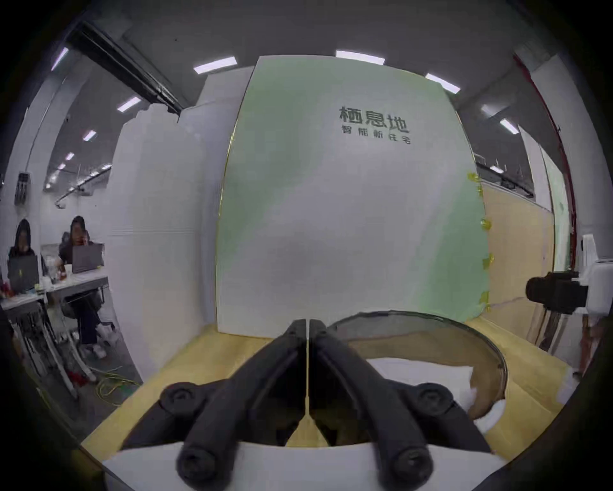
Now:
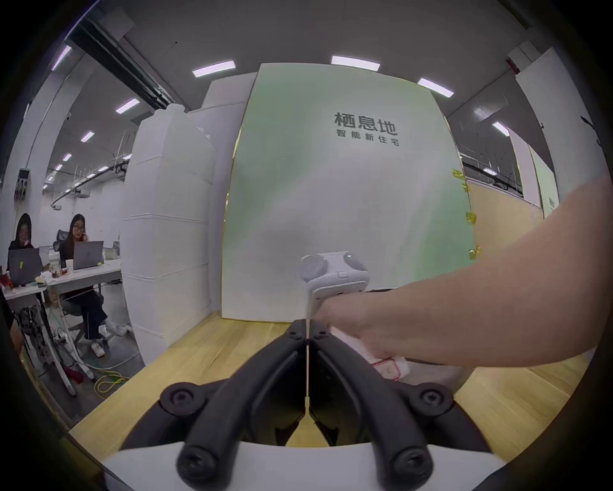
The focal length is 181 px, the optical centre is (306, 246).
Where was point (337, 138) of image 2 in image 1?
[342, 136]
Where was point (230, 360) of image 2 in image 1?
hidden
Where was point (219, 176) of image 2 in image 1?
[212, 179]
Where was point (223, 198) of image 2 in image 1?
[217, 202]
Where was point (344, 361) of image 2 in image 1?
on the gripper
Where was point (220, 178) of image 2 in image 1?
[213, 181]
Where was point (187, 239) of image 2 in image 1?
[178, 249]
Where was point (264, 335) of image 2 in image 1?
hidden
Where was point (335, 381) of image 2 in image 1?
on the gripper
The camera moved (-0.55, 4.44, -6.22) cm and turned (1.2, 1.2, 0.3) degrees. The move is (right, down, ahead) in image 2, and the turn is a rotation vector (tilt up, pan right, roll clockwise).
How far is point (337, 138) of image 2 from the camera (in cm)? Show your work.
Match in image 1: (342, 136)
Lens distortion: too large to triangulate
Depth by eye ≈ 67.8 cm
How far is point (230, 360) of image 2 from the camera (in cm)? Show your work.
Match in image 1: hidden, so can't triangulate
Depth by eye ≈ 33.1 cm
